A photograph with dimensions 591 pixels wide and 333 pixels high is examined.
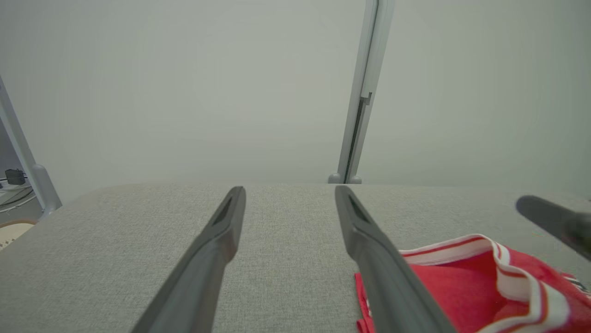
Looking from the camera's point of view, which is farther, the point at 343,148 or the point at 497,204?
the point at 343,148

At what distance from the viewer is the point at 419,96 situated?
64.1 centimetres

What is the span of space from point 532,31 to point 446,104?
27.9 centimetres

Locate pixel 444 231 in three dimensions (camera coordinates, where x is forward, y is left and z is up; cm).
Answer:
(30.8, -20.6, -7.3)

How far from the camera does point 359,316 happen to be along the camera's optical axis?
197 mm

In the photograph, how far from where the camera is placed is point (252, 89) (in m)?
0.628

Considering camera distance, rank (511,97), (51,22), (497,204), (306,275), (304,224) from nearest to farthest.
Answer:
(306,275), (304,224), (497,204), (51,22), (511,97)

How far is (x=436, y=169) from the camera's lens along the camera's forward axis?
29.75 inches

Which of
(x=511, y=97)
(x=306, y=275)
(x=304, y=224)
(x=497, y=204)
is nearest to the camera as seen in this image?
(x=306, y=275)

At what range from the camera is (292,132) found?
2.272ft

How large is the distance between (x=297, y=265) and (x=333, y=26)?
1.923ft

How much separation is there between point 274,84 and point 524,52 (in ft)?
2.292

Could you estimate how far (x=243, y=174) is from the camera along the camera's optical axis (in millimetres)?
751

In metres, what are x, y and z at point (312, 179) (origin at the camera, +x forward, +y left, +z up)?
(0.775, -0.058, -0.005)

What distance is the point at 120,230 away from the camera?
0.930 feet

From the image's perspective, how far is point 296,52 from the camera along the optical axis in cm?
59.1

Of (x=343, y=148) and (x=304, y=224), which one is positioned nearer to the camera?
(x=304, y=224)

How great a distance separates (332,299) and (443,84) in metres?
0.681

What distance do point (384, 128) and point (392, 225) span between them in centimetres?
44.9

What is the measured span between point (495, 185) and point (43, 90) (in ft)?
4.790

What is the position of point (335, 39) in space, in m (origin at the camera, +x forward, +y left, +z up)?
(0.580, -0.104, 0.359)

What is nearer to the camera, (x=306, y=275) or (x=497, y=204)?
(x=306, y=275)

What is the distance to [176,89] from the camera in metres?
0.616
